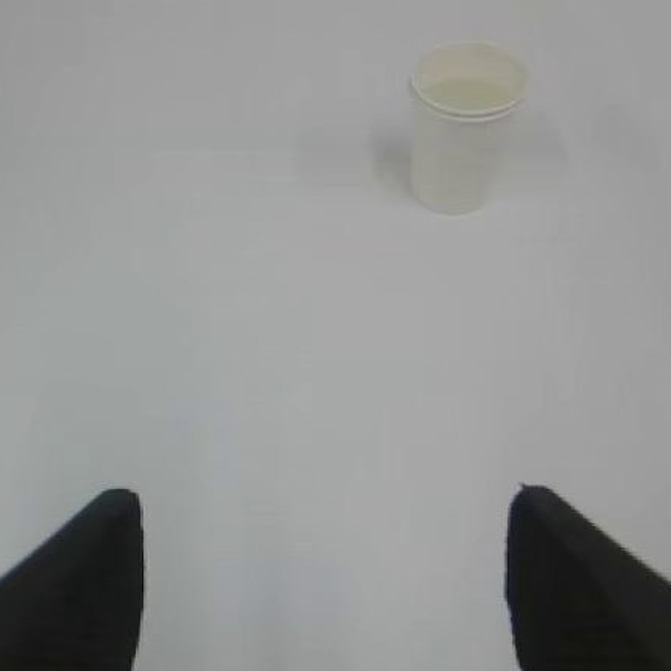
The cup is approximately 55 mm in width.
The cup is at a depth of 459 mm.
